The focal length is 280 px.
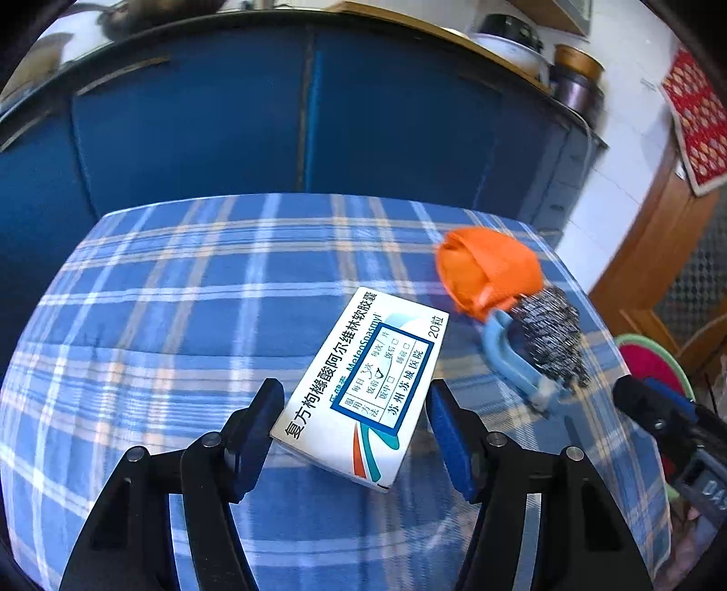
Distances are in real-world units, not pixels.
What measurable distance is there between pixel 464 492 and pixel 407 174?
577 mm

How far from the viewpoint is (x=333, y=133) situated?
0.40 m

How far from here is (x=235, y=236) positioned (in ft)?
0.71

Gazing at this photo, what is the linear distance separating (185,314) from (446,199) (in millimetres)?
636

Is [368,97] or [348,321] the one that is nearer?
[348,321]

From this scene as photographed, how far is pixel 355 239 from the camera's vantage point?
22.7 centimetres

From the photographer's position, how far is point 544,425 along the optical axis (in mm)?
130

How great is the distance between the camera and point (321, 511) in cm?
9.7

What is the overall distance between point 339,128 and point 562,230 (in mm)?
1204

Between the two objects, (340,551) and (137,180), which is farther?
(137,180)

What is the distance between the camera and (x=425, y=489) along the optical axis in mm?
107

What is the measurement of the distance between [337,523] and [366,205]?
0.27m

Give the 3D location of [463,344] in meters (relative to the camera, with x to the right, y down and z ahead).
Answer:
(0.067, 0.021, 0.166)

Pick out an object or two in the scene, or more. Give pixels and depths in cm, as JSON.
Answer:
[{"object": "box", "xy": [364, 387], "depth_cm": 11.0}]

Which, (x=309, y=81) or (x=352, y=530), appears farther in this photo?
(x=309, y=81)

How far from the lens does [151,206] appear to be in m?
0.25

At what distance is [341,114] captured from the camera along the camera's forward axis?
1.244 ft

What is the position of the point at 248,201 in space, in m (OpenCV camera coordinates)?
(-0.112, -0.112, 0.258)
